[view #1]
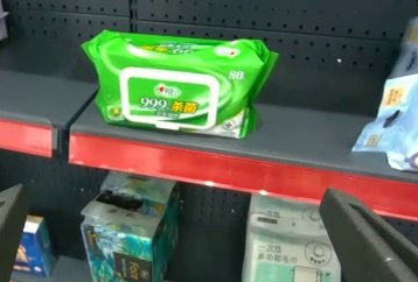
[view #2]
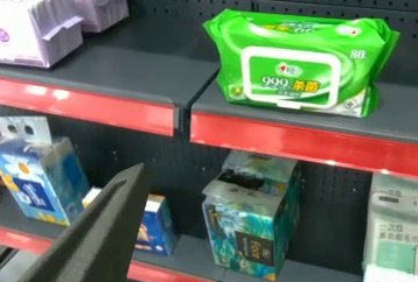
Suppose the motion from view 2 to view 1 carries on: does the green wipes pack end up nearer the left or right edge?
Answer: Left
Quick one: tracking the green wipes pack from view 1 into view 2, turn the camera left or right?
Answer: Right
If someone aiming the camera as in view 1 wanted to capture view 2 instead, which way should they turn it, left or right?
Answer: Left
